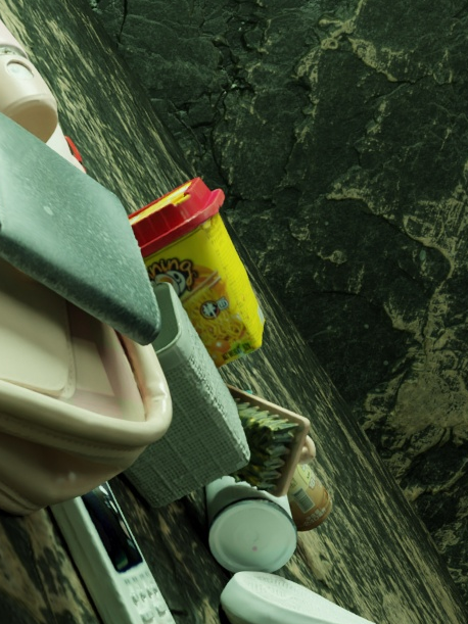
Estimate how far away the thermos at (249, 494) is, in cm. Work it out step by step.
Edge pixels: (250, 394), (233, 573)
True span across the view ≈ 15.5 cm
Apparent span = √((250 - 233)² + (573 - 394)²) = 180 px
Focal length ≈ 940 px
Depth = focal length × true span / apparent span = 940 × 15.5 / 180 = 80.9 cm
